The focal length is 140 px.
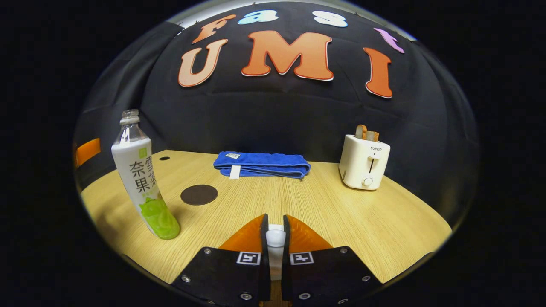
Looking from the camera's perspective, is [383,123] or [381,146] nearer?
[381,146]

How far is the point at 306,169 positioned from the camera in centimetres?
48.5

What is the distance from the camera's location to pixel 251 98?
539 millimetres

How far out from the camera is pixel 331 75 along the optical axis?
0.452 meters

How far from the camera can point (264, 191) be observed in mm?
359

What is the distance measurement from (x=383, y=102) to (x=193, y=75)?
936mm

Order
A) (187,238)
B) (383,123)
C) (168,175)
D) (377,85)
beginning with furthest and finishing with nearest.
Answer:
(383,123), (377,85), (168,175), (187,238)

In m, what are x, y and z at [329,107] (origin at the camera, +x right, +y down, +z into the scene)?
(0.242, -0.244, 0.523)

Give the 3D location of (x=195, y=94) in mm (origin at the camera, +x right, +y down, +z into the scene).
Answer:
(-368, -336, 506)

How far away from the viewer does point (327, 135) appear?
579mm

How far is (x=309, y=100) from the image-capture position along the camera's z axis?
52.3cm

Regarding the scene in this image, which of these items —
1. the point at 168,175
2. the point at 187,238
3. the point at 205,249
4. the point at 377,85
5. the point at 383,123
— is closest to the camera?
the point at 205,249

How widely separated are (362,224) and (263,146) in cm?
53.5

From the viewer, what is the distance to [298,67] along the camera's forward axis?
0.459 meters

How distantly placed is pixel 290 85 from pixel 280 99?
8.3cm

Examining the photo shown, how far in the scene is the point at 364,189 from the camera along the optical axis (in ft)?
1.206

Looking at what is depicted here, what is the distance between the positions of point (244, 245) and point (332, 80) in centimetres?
65.4

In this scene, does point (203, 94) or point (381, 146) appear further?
point (203, 94)

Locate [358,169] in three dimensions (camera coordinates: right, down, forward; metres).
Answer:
(0.255, 0.041, 0.354)

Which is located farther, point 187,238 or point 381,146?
point 381,146

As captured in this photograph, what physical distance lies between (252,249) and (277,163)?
0.443 meters

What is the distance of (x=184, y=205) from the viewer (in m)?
0.248

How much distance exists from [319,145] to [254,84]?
430mm
